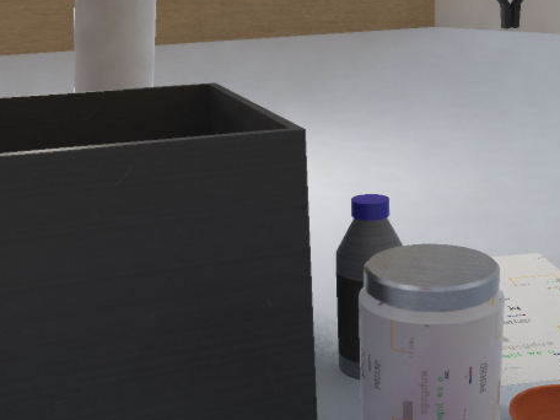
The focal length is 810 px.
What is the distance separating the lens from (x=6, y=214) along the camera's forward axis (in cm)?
45.9

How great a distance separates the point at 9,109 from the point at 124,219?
0.858 ft

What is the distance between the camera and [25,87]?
2.656 m

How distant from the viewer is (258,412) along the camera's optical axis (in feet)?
1.749

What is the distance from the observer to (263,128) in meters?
0.562

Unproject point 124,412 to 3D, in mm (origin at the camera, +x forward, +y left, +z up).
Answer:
(507, 96, -125)

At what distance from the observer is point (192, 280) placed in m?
0.498

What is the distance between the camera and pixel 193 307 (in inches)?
19.79

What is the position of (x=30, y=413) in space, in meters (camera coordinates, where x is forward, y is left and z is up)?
(0.490, 0.148, -0.121)

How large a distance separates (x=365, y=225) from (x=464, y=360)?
0.195m

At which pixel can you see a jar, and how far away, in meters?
[431,366], 0.445 meters

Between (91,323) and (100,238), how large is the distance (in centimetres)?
5.2

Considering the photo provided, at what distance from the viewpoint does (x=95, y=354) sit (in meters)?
0.493

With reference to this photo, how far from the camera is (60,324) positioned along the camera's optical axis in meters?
0.482
